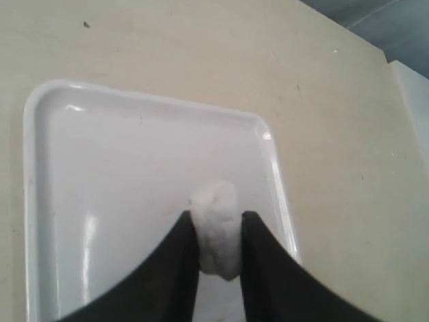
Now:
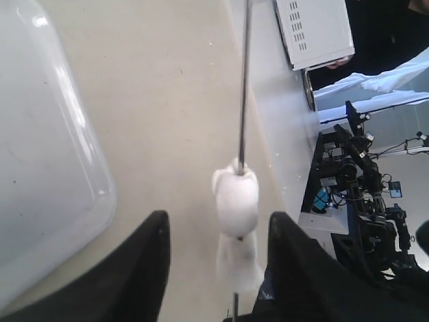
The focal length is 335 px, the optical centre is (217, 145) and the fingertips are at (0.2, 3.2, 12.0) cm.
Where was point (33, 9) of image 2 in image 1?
[264, 129]
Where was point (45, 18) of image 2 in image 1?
[270, 135]
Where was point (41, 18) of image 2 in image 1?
[268, 135]
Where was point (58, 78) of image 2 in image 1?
[273, 173]
